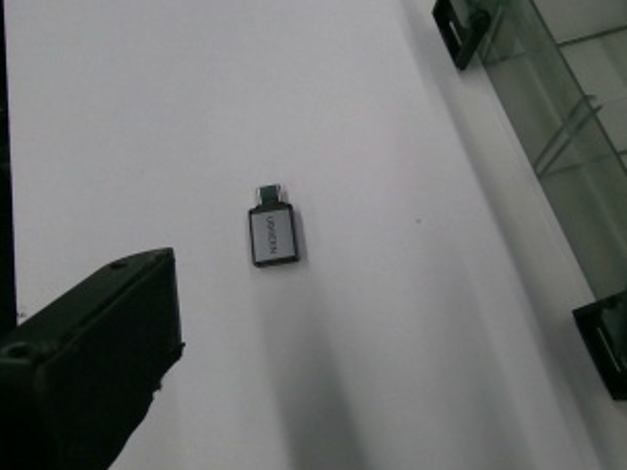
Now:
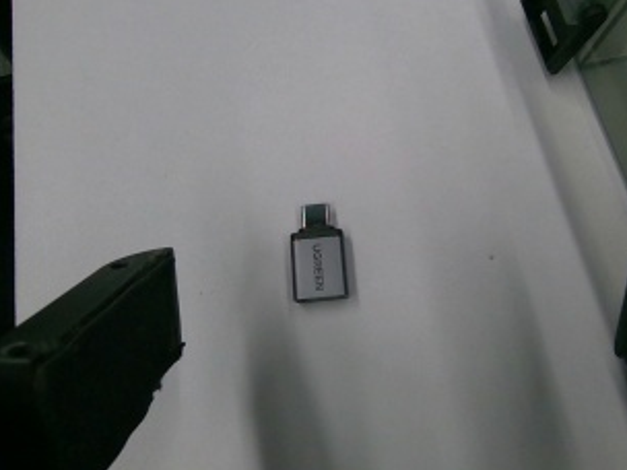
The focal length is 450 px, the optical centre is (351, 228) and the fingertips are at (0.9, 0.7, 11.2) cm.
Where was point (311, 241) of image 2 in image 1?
[266, 214]
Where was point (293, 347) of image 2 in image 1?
[254, 304]
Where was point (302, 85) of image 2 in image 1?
[254, 89]
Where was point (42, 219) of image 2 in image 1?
[39, 215]
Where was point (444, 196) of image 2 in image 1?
[377, 173]
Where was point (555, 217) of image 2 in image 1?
[471, 186]
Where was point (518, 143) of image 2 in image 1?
[437, 126]
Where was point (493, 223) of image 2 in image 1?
[419, 193]
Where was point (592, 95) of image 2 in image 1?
[496, 86]
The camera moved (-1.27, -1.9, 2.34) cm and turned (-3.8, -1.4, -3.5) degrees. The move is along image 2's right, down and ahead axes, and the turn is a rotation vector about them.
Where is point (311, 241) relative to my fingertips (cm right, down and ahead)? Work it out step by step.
Same point in image 1: (266, 214)
Lens distortion: small
With the camera's turn undone = (266, 214) rotated by (3.8, 1.4, 3.5) degrees = (279, 179)
Parallax in y = 179 - 241 = -62 px
Pixels from centre = 179 - 228 = -49 px
Depth = (focal length × move down - pixels from centre × move ahead) / parallax = (450 × (-1.9) - (-49) × 2.34) / (-62) = (-855 - (-114.66)) / (-62) = -740.34 / (-62) = 11.9 cm
Right of the camera = (x - centre x) × depth / focal length = (311 - 351) × 11.9 / 450 = -1.1 cm
Down from the camera = (y - centre y) × depth / focal length = (241 - 228) × 11.9 / 450 = 0.3 cm
Offset = (right, down, depth) - fingertips = (-1.1, 0.3, 11.9) - (0.9, 0.7, 11.2) = (-2.0, -0.4, 0.7) cm
Between the fingers? maybe
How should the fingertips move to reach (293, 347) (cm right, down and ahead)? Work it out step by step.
Same point in image 1: (254, 304)
Lens distortion: small
With the camera's turn undone = (254, 304) rotated by (3.8, 1.4, 3.5) degrees = (263, 268)
Parallax in y = 268 - 347 = -79 px
Pixels from centre = 268 - 228 = 40 px
Depth = (focal length × move down - pixels from centre × move ahead) / parallax = (450 × (-1.9) - 40 × 2.34) / (-79) = (-855 - 93.6) / (-79) = -948.6 / (-79) = 12.0 cm
Right of the camera = (x - centre x) × depth / focal length = (293 - 351) × 12.0 / 450 = -1.5 cm
Down from the camera = (y - centre y) × depth / focal length = (347 - 228) × 12.0 / 450 = 3.2 cm
Offset = (right, down, depth) - fingertips = (-1.5, 3.2, 12.0) - (0.9, 0.7, 11.2) = (-2.4, 2.5, 0.8) cm
Between the fingers? no
